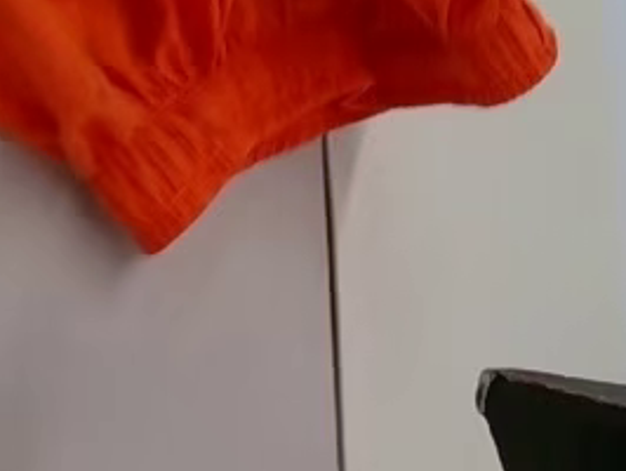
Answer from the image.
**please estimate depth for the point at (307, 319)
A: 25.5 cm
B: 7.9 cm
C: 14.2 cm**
A

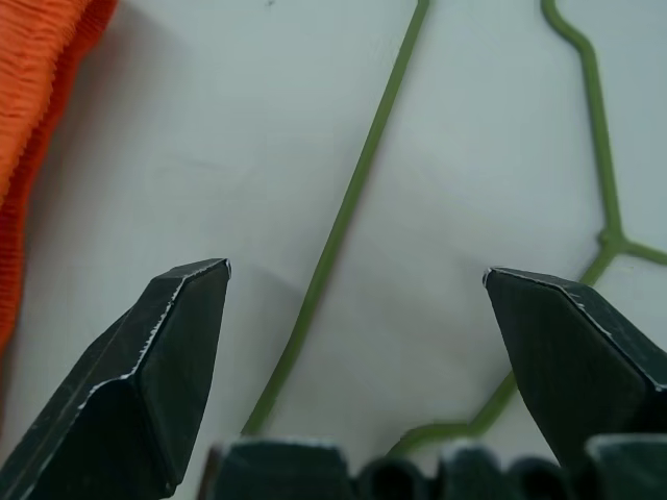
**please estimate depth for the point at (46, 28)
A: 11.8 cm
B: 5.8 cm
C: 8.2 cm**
A

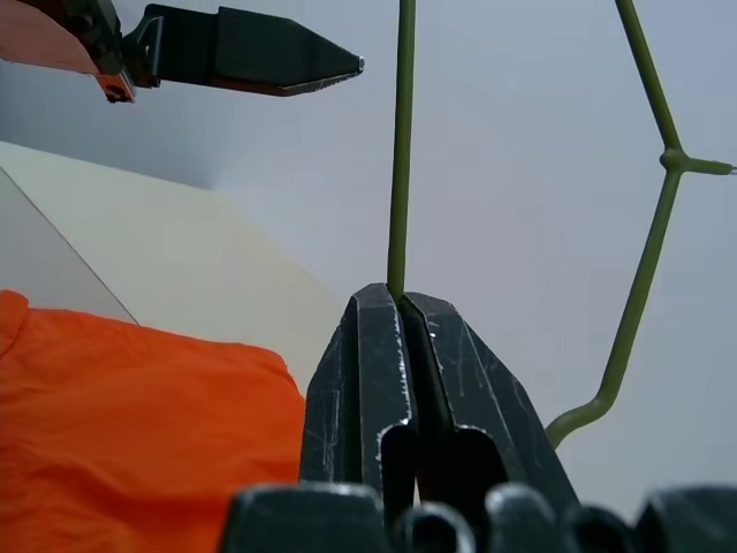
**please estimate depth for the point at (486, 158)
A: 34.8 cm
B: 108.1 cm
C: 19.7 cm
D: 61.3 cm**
D

